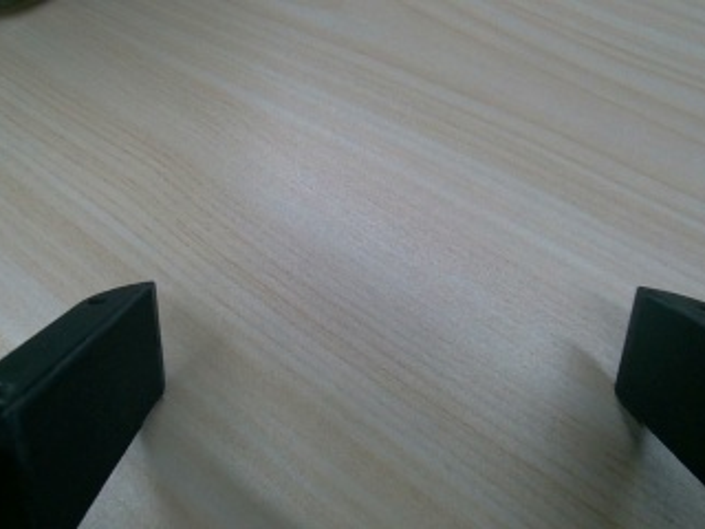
**Question:** Distance between pixel (399, 353) and pixel (234, 175) please
Report lengths in mm. Digits only.
**Answer:** 60

**Question:** Give me the range from the camera to pixel (377, 267). Report lengths in mm. Digits only.
**Answer:** 108

**Question:** What's the range from the camera to pixel (615, 298), in mm? Digits only.
**Answer:** 106

**Question:** If I drew a straight line from pixel (377, 267) to pixel (250, 395), how long would it be, in mm? Digits only.
**Answer:** 39

**Question:** How much farther away does pixel (9, 104) sit than pixel (399, 353), in mm? Digits only.
**Answer:** 29

